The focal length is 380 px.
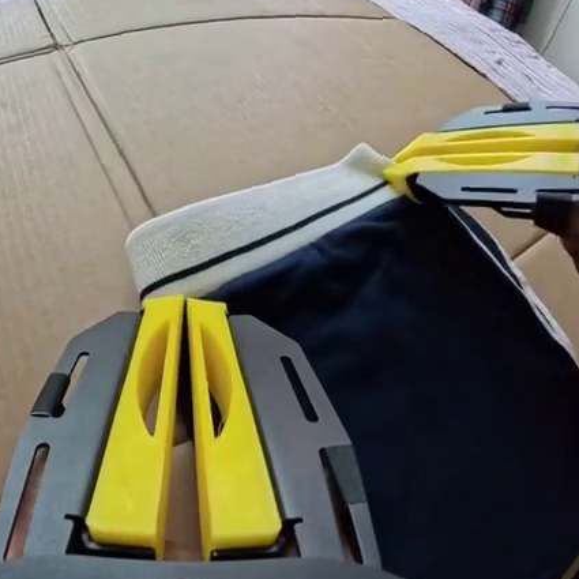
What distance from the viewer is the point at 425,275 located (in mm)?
284

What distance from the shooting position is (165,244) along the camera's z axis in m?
0.219

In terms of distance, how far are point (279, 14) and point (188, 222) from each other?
22.86 inches

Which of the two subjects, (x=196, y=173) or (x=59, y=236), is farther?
(x=196, y=173)

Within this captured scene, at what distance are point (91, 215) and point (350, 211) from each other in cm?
19.6

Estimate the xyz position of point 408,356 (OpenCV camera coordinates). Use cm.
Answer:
(8.0, 4.2, 25.3)

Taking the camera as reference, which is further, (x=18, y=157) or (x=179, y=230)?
(x=18, y=157)

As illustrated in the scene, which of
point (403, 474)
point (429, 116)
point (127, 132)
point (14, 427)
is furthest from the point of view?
point (429, 116)

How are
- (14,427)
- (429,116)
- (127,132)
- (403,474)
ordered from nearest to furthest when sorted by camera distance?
(14,427) < (403,474) < (127,132) < (429,116)

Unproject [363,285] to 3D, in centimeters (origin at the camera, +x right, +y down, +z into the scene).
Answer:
(4.9, -0.3, 26.0)

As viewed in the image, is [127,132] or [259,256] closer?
[259,256]

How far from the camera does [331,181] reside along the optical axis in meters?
0.287

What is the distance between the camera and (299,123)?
1.321 feet

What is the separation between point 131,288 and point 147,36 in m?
0.424

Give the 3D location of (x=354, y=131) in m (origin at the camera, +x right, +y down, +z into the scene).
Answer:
(0.081, -0.176, 0.423)

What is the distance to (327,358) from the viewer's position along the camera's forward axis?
0.231 meters

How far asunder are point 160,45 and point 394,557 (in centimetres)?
59.0

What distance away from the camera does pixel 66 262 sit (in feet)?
0.791

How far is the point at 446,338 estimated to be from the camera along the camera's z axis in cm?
26.9

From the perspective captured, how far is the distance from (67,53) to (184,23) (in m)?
0.196

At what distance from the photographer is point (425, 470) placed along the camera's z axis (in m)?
0.224

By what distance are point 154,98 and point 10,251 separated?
23.6cm

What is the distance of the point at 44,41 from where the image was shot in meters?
0.401
